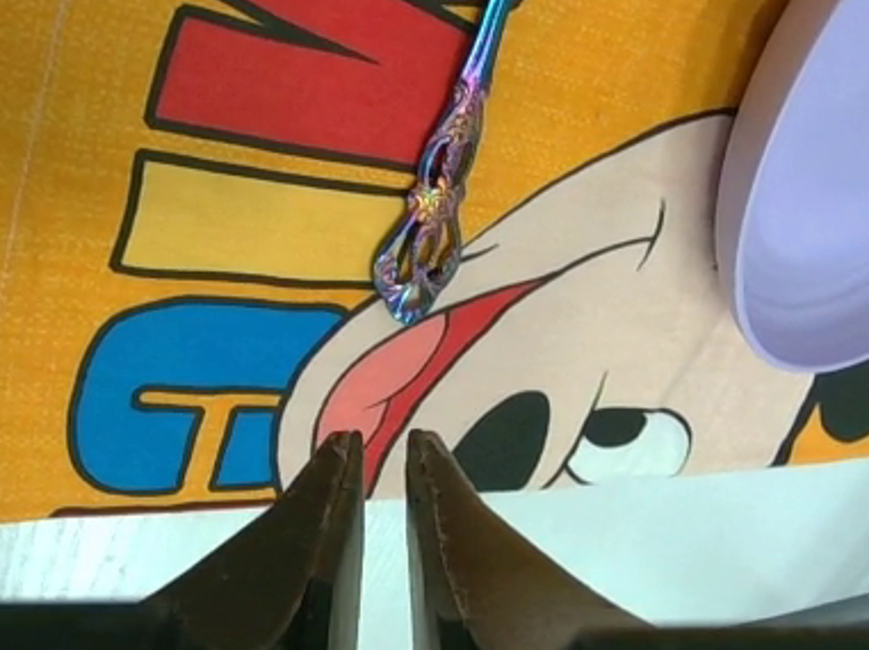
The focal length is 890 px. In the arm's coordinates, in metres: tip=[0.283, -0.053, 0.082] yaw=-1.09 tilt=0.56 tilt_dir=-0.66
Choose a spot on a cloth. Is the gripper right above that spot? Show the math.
Cloth: pixel (87, 62)
Going straight down, the gripper lands at: (233, 263)
Error right in the image ≈ -0.022 m
Error up in the image ≈ 0.050 m
Image right, in the arm's axes = (cos(yaw), sin(yaw)) = (cos(-1.09), sin(-1.09)) = (0.462, -0.887)
Image up, in the arm's axes = (-sin(yaw), cos(yaw)) = (0.887, 0.462)
Move = error right × image right + error up × image up = -0.022 × (0.462, -0.887) + 0.050 × (0.887, 0.462) = (0.034, 0.043) m
Goal = tip + move = (0.283, -0.053) + (0.034, 0.043) = (0.317, -0.010) m
Distance to move = √(0.034² + 0.043²) = 0.055 m
Lined up (within 0.02 m)? 0.055 ≥ 0.02, so no
